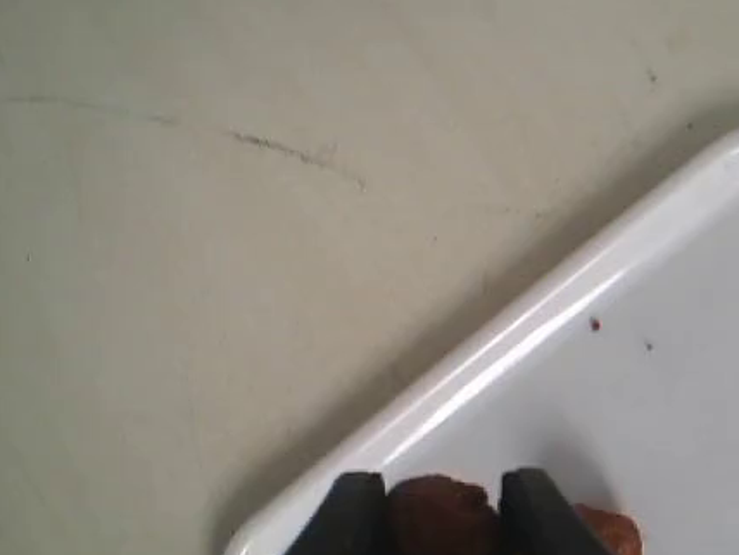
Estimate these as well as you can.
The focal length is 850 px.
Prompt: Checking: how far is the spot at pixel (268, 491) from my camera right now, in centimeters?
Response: 31.5 cm.

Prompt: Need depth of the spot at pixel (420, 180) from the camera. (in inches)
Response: 12.6 in.

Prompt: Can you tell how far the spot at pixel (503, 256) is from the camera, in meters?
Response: 0.301 m.

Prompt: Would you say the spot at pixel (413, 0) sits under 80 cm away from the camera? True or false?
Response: True.

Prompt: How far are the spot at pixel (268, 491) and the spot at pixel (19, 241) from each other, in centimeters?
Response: 16.1 cm.

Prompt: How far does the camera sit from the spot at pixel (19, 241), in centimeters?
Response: 38.2 cm.

